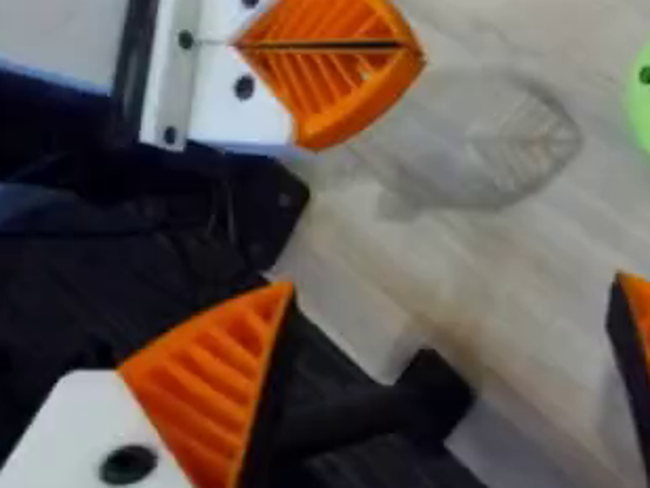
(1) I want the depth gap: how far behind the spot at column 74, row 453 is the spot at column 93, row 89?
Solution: 16.9 cm.
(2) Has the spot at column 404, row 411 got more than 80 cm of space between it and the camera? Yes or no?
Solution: No.
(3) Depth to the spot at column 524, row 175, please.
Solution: 43.3 cm.
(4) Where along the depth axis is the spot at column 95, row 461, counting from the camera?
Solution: 15.6 cm.
